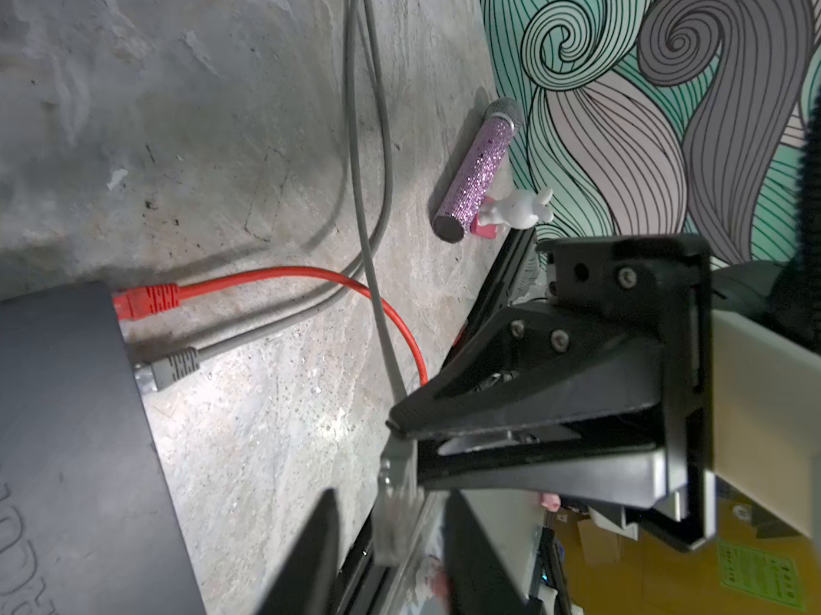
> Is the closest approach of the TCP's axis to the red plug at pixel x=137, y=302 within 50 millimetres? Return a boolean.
False
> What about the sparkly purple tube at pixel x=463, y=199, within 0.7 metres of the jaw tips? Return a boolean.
True
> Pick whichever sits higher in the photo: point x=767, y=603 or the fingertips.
The fingertips
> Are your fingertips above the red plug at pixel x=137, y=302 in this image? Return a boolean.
False
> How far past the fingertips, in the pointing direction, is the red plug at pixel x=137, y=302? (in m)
Roughly 0.088 metres
